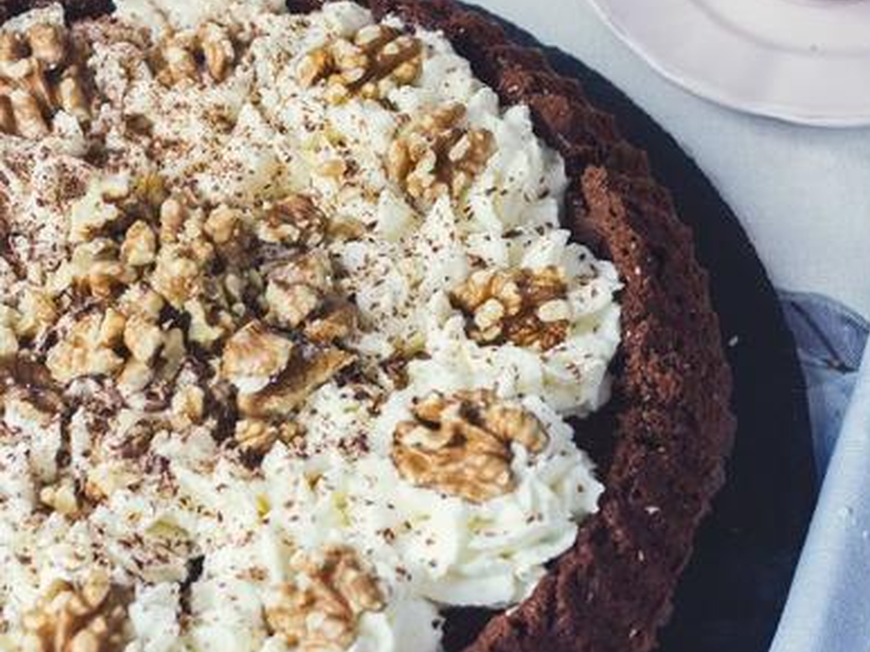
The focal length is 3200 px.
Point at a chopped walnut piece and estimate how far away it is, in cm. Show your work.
Pixel: (464, 444)
Endpoints: (392, 453), (545, 435)
Size in the image = sqrt((545 - 392)^2 + (453 - 435)^2) = 154 px
Actual size ≈ 3.1 cm
Depth = focal length * actual size / size in the image = 3200 * 3.1 / 154 = 64.4 cm
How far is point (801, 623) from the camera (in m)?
0.677
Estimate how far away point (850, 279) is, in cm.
74.4
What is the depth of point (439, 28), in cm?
72.4
